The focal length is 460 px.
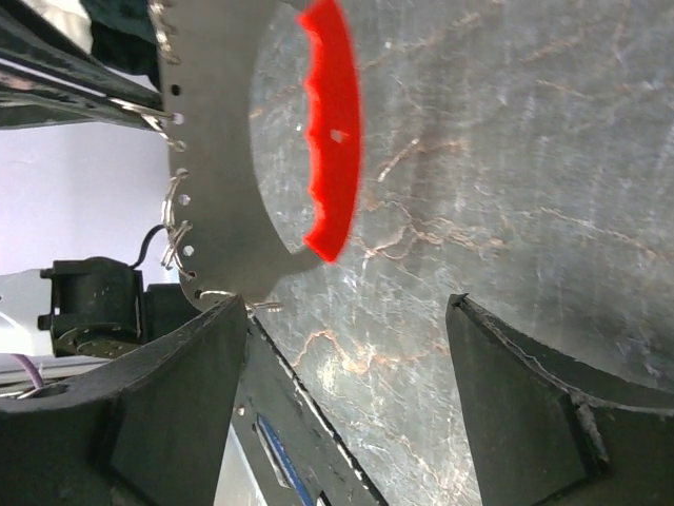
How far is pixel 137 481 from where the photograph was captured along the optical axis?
0.075m

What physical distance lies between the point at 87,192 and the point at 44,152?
0.075 meters

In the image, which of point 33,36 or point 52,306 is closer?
point 33,36

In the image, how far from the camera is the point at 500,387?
3.81 inches

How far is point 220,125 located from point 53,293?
12.19 inches

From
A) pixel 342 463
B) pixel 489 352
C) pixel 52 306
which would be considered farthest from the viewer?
pixel 52 306

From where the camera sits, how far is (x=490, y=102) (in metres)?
0.167

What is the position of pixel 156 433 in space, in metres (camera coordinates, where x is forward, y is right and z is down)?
(0.082, -0.032, 0.032)

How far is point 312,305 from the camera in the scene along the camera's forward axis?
0.293 meters

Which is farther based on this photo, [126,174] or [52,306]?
[126,174]

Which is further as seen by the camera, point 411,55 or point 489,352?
point 411,55

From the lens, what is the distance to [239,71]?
0.546 feet

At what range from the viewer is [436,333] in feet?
0.626

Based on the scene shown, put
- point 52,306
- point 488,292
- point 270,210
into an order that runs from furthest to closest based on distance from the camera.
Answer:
point 52,306 > point 270,210 > point 488,292

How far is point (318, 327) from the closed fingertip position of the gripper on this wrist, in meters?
0.140

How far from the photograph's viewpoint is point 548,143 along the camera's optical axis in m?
0.145

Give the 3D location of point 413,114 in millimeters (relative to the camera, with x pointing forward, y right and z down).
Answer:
(206, 35, -63)

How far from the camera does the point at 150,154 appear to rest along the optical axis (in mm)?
701

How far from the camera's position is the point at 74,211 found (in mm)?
682

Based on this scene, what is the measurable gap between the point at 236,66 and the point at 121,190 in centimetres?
60.9

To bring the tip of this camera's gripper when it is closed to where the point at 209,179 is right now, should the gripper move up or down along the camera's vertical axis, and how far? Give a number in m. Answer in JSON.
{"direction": "up", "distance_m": 0.045}

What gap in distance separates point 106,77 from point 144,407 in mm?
125

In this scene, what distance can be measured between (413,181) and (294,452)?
8.32 inches

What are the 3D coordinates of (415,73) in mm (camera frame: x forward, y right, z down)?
(204, 36, -81)

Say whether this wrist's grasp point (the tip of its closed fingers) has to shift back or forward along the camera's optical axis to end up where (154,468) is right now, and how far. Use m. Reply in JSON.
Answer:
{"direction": "back", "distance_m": 0.068}

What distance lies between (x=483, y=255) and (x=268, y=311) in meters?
0.228

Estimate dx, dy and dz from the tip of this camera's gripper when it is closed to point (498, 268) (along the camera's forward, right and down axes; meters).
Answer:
(0.013, 0.056, -0.012)
